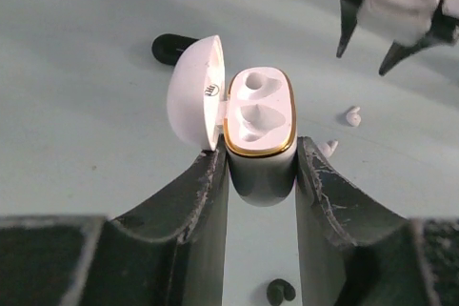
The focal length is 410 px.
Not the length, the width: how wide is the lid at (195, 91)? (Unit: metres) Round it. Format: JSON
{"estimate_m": 0.02}
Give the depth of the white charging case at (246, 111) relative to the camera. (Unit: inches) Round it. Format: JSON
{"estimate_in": 5}
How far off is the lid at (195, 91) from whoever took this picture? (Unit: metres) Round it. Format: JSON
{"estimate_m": 0.12}
